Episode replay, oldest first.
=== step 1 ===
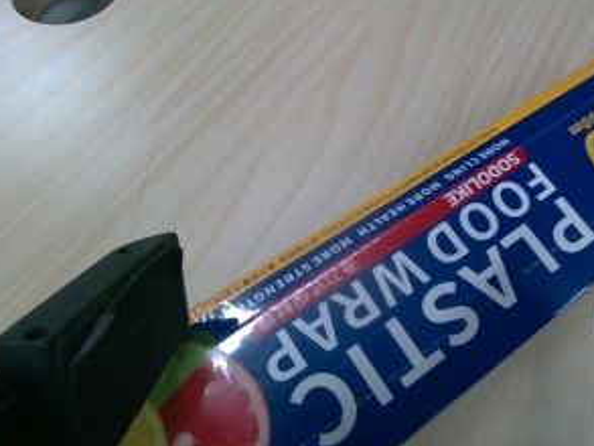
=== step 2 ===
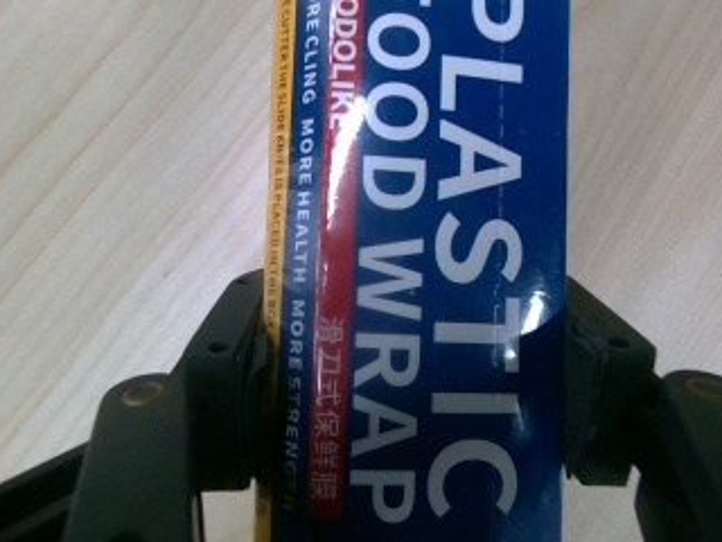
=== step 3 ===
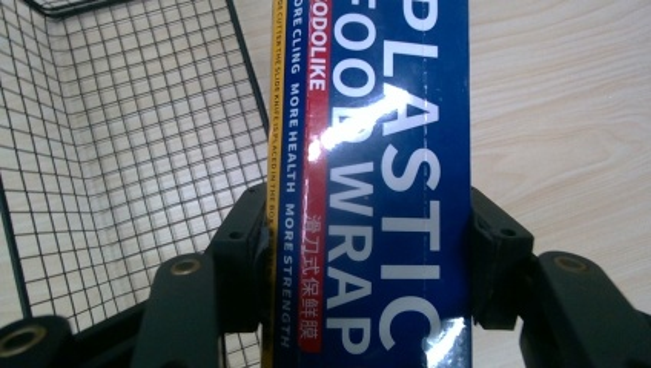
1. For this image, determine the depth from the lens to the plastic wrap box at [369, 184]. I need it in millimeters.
Somewhere near 81 millimeters.
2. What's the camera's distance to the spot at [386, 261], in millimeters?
Roughly 79 millimeters from the viewpoint.
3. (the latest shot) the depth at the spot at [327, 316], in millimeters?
I'd say 77 millimeters.
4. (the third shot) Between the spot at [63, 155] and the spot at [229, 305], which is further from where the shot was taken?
The spot at [63, 155] is farther.
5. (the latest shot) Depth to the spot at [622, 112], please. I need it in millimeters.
It's 272 millimeters away.
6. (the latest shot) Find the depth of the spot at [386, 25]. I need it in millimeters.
Its depth is about 86 millimeters.
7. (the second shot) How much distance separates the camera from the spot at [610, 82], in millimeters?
Its depth is about 165 millimeters.
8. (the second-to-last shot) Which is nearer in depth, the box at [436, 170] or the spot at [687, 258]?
The box at [436, 170], it seems.
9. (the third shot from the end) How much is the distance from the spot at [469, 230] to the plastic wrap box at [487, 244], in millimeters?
roughly 6 millimeters
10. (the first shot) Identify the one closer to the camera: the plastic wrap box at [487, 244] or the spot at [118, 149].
Should be the plastic wrap box at [487, 244].
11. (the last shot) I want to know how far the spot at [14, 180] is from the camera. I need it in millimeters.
Estimated at 251 millimeters.
